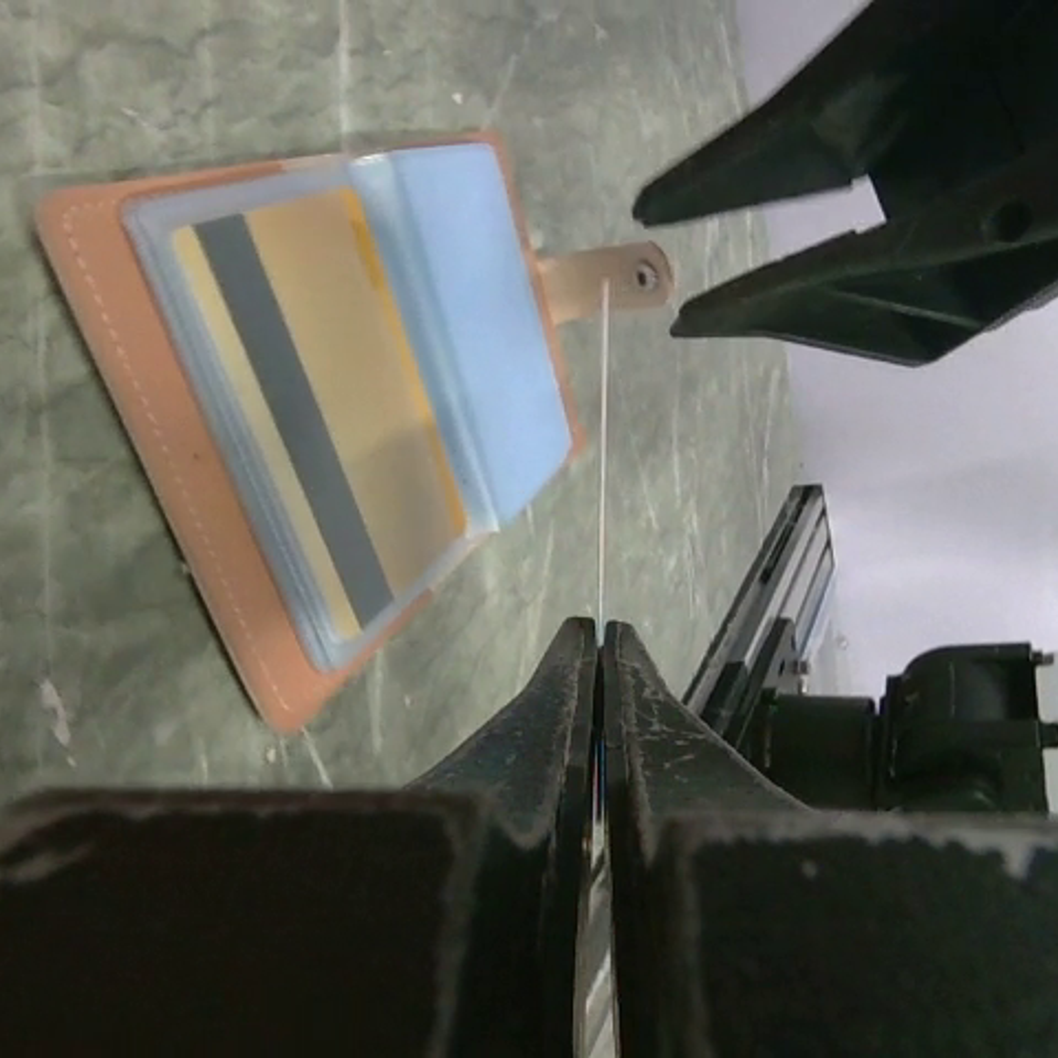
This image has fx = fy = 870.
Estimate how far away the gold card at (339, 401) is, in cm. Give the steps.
Real span: about 8.6 cm
Opposite edges: (259, 208), (415, 582)
Span in the image = sqrt((415 - 259)^2 + (582 - 208)^2) = 405 px
Depth = focal length * real span / span in the image = 870 * 8.6 / 405 = 18.5 cm
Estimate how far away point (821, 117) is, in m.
0.201
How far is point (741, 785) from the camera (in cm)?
8.0
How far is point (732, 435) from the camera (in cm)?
49.5
